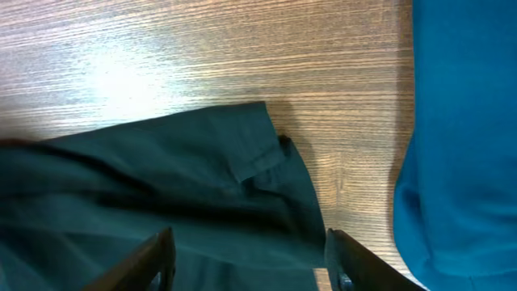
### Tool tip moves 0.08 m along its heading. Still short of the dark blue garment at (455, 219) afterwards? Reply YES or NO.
NO

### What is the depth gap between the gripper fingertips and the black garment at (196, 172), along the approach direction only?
Still 117 mm.

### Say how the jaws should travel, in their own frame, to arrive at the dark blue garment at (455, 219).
Go 125 mm right, 39 mm down and 58 mm forward.

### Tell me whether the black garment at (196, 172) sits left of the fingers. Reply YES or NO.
YES

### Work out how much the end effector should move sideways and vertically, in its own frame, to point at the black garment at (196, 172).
In the gripper's frame, pointing the fingers straight at the black garment at (196, 172) calls for a shift of 50 mm left and 40 mm down.

